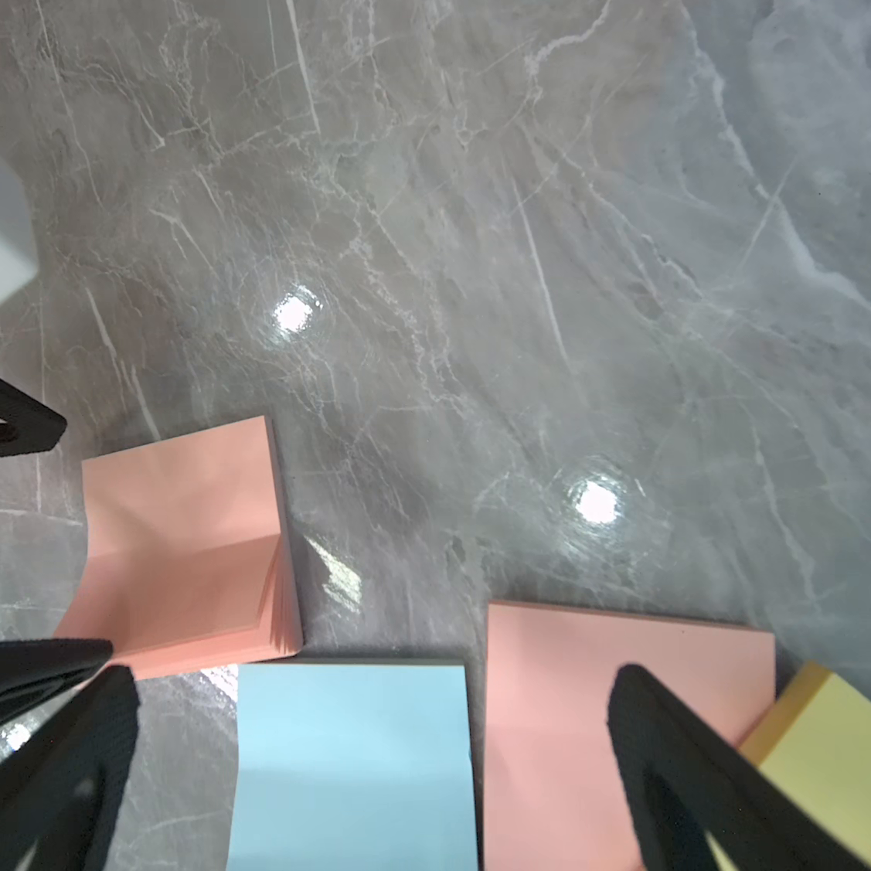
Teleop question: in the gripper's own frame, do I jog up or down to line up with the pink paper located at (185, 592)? down
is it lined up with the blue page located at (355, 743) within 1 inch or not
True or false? false
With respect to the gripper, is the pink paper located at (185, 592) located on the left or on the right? left
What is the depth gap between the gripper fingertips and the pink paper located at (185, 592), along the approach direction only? 6.2 centimetres
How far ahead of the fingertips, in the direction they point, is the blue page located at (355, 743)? 3.9 centimetres
